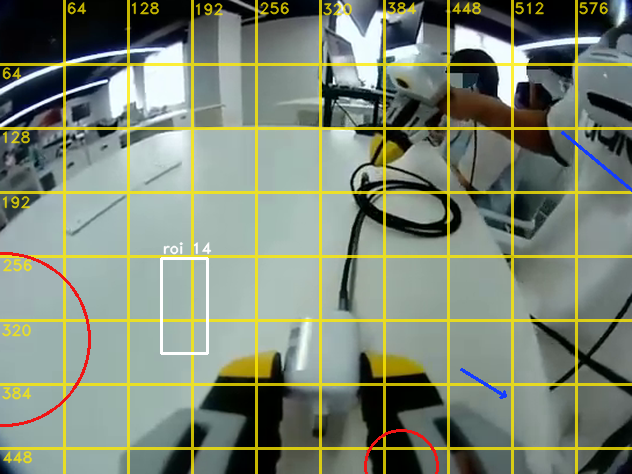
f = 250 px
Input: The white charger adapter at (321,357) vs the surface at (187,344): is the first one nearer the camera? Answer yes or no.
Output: yes
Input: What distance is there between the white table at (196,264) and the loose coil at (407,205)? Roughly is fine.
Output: roughly 26 cm
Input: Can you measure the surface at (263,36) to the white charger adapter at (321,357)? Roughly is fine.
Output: roughly 621 cm
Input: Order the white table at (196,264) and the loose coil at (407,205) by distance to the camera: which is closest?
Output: the white table
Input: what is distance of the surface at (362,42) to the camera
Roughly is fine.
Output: roughly 350 cm
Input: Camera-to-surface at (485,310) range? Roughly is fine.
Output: roughly 16 cm
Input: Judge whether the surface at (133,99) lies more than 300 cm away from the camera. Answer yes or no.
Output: yes
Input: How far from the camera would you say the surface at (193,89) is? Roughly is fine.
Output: roughly 365 cm
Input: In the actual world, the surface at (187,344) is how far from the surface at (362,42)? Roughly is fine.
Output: roughly 516 cm
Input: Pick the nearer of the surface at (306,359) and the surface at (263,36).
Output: the surface at (306,359)
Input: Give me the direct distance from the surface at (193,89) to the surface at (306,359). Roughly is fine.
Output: roughly 517 cm
